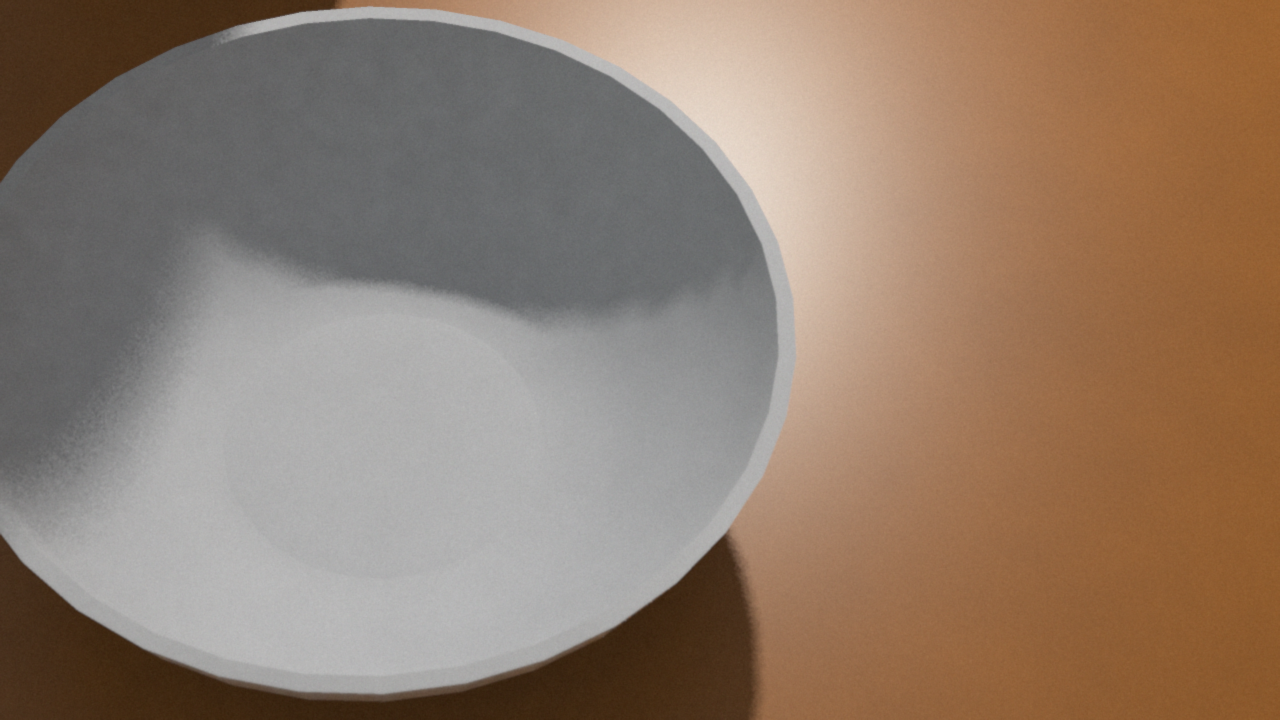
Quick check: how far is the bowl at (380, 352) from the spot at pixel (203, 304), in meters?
about 0.034 metres
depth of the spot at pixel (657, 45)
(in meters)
about 0.466 metres
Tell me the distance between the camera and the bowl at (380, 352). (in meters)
about 0.409 metres
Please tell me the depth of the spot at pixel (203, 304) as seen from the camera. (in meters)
about 0.407 metres
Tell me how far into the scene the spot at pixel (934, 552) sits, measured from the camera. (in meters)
about 0.396 metres
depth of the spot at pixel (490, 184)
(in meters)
about 0.417 metres
